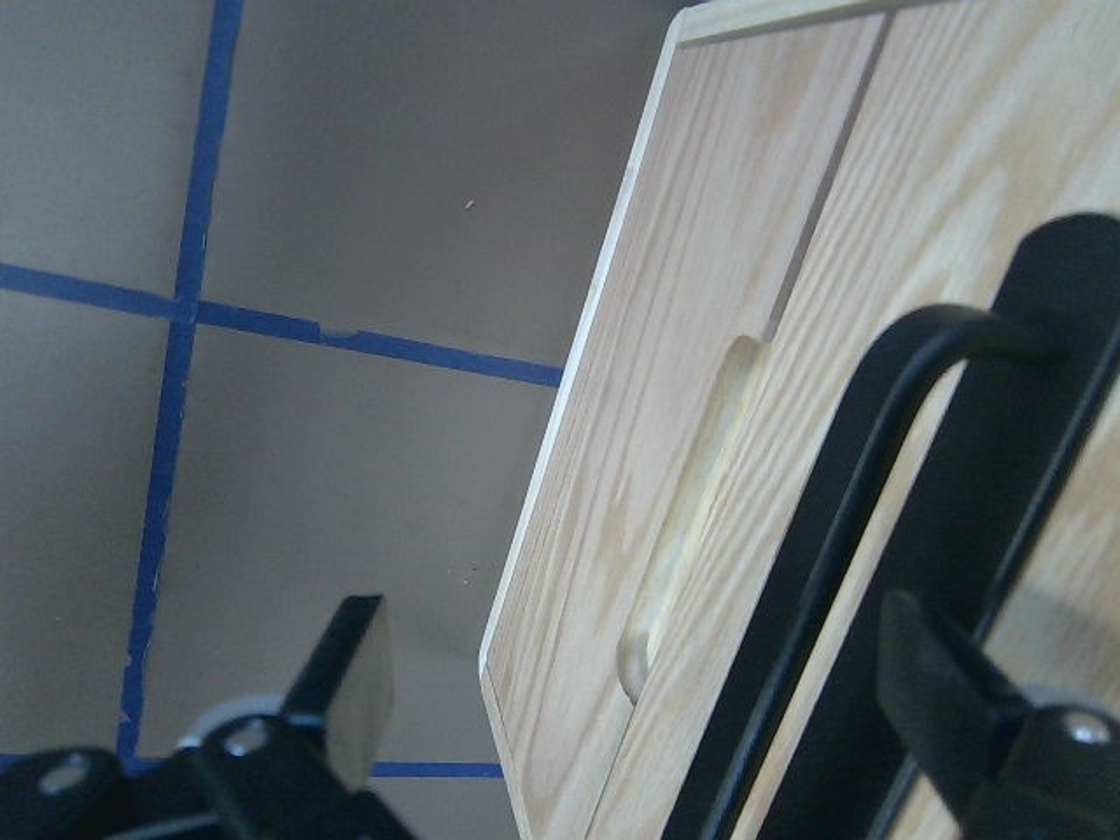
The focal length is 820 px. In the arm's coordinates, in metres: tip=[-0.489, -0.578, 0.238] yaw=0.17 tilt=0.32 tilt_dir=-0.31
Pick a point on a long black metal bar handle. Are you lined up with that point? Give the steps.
Long black metal bar handle: at (791, 580)
Going straight down, the gripper lands at: (463, 332)
Offset right in the image ~ 0.024 m
Offset up in the image ~ 0.012 m, ignoring height (the point only appears below the landing spot because of the viewpoint)
Image right, in the arm's axes = (cos(yaw), sin(yaw)) = (cos(0.17), sin(0.17)) = (0.986, 0.169)
Image up, in the arm's axes = (-sin(yaw), cos(yaw)) = (-0.169, 0.986)
Move = offset right * image right + offset up * image up = 0.024 * (0.986, 0.169) + 0.012 * (-0.169, 0.986) = (0.022, 0.016) m
Goal = tip + move = (-0.489, -0.578) + (0.022, 0.016) = (-0.467, -0.562) m
Distance to move = sqrt(0.022**2 + 0.016**2) = 0.027 m
Lined up (within 0.02 m)? 0.027 >= 0.02, so no
